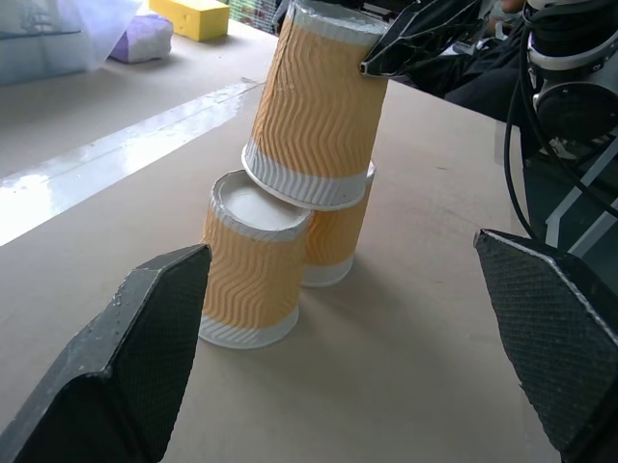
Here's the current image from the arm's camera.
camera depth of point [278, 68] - 175 millimetres
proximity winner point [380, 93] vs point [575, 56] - point [380, 93]
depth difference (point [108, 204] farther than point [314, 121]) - 106 millimetres
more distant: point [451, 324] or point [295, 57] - point [451, 324]
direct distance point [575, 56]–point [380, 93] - 215 millimetres
